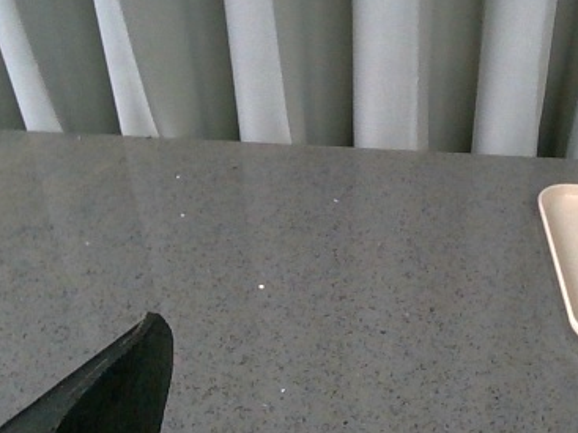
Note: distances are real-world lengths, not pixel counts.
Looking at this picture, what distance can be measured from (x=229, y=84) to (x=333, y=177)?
167mm

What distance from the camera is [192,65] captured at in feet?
2.320

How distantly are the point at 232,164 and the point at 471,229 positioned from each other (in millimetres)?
270

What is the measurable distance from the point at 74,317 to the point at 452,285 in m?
0.283

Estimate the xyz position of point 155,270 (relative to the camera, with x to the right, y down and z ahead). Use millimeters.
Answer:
(-106, 43, 523)

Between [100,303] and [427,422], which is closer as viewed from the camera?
[427,422]

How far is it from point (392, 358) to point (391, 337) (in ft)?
0.065

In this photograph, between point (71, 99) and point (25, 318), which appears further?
point (71, 99)

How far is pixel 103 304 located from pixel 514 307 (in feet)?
1.008

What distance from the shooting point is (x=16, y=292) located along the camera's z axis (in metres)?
0.513

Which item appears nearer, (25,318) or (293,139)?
(25,318)

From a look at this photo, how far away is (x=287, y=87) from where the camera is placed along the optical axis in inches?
26.10

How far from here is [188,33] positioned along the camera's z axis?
26.87 inches

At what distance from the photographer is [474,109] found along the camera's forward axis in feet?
2.233

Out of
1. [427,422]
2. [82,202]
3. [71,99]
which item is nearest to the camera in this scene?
[427,422]

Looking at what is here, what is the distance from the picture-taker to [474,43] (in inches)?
25.03

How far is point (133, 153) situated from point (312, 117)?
204 mm

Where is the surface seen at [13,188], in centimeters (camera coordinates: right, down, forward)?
(-27.5, -2.9, 66.6)

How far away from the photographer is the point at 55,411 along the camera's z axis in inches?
3.11

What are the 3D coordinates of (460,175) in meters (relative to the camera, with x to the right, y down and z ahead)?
(0.179, -0.043, 0.639)

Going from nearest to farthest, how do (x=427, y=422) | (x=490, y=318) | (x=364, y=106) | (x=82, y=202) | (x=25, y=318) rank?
1. (x=427, y=422)
2. (x=490, y=318)
3. (x=25, y=318)
4. (x=82, y=202)
5. (x=364, y=106)

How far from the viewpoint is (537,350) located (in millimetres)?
414

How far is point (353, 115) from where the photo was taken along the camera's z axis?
695mm
